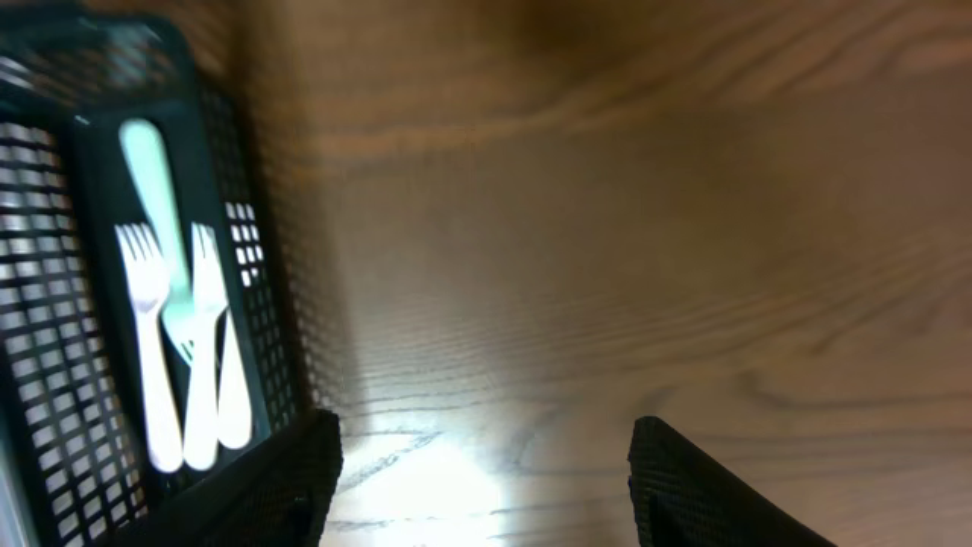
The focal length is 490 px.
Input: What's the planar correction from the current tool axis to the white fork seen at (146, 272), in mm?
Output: The in-plane displacement from the gripper axis to the white fork seen at (146, 272) amounts to 207 mm to the left and 54 mm down.
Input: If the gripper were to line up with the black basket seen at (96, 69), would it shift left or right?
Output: Left, that's it.
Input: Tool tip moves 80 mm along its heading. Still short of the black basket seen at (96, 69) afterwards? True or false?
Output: true
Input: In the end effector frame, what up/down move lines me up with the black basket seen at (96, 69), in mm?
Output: That's 62 mm up, gripper frame.
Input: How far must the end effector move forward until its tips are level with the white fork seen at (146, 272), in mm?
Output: 199 mm in the pointing direction.
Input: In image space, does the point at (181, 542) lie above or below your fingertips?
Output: In the photo, the point at (181, 542) is below the fingertips.
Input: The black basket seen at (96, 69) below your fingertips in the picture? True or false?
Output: False.
